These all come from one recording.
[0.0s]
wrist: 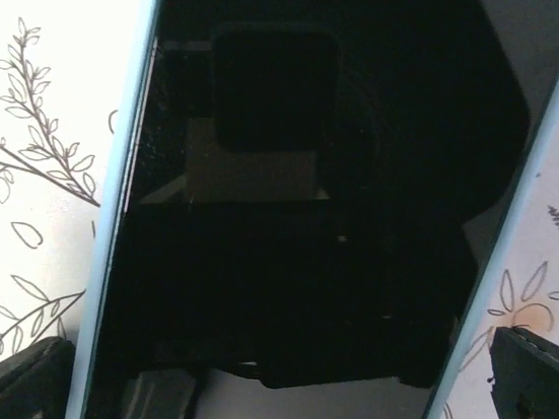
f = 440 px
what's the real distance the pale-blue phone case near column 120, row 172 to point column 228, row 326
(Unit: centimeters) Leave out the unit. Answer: 4.0
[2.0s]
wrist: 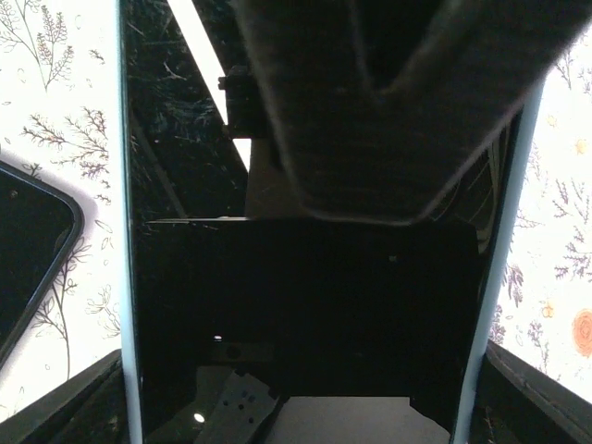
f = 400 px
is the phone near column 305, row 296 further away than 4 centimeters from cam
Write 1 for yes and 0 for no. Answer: 1
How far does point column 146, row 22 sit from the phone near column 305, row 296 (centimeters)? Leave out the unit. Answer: 5.8
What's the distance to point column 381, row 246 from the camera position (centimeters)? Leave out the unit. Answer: 7.7
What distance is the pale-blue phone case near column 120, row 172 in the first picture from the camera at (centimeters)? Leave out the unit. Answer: 8.7
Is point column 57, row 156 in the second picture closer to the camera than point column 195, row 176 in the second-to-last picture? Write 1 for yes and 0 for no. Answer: 0
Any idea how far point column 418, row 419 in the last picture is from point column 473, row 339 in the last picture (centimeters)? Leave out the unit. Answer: 2.1
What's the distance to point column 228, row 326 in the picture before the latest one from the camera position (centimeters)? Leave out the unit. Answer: 9.6
